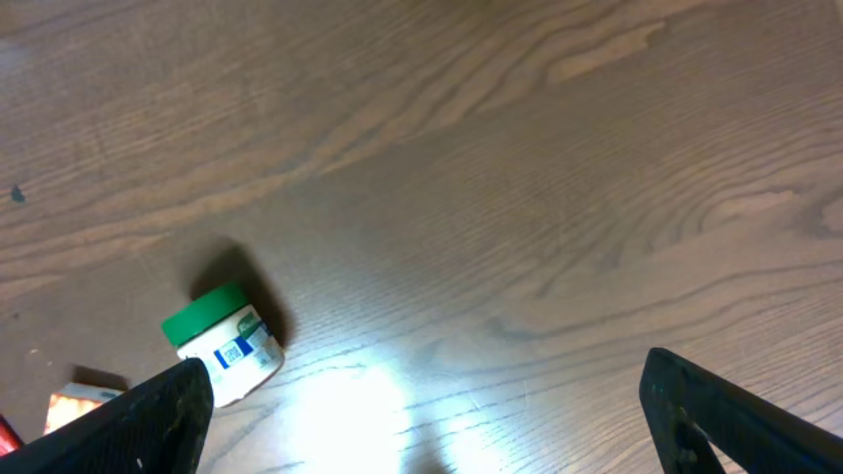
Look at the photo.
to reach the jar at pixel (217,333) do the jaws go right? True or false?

False.

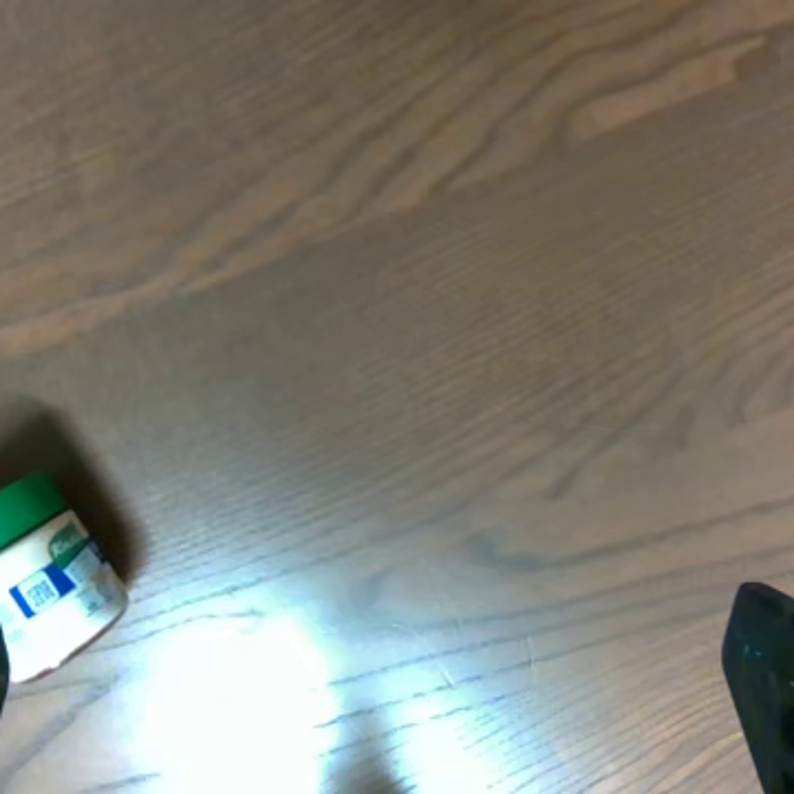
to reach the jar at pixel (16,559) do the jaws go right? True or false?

False.

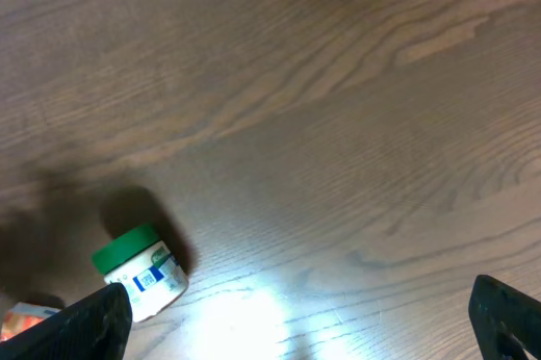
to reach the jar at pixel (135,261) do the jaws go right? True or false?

False.

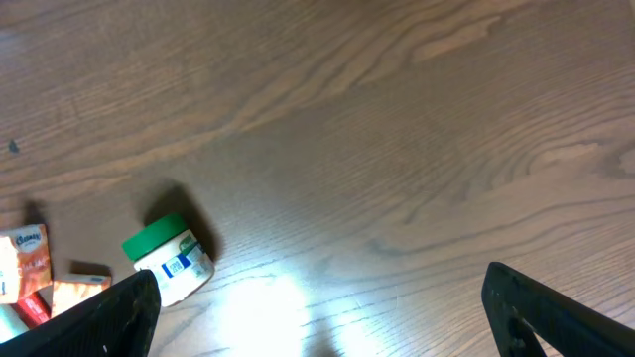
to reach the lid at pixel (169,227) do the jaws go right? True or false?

False.

